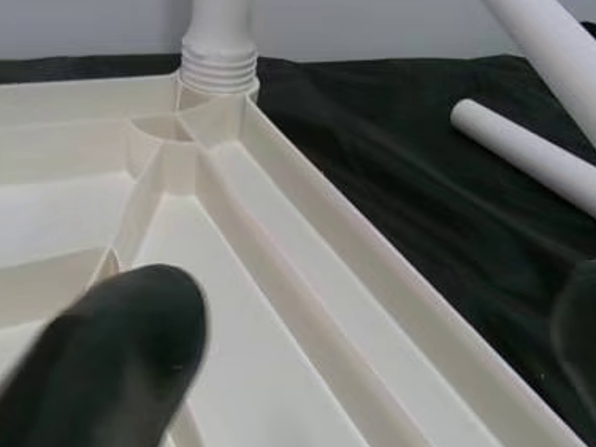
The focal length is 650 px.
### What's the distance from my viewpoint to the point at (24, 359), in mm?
Approximately 72 mm

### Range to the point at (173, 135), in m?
Approximately 0.419 m

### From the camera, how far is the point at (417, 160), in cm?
Approximately 49.8 cm

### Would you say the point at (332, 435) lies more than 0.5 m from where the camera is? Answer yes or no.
No

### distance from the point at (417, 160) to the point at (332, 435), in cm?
Approximately 28.1 cm

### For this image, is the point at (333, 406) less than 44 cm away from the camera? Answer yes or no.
Yes

